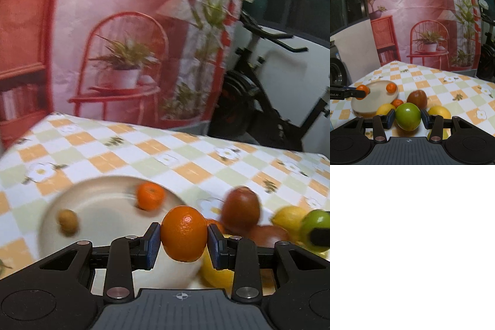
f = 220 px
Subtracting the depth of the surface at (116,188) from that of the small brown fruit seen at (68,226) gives -7.9 centimeters.
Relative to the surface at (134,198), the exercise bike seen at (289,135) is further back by 86.9 centimeters.
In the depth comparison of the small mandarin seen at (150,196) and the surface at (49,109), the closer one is the small mandarin seen at (150,196).
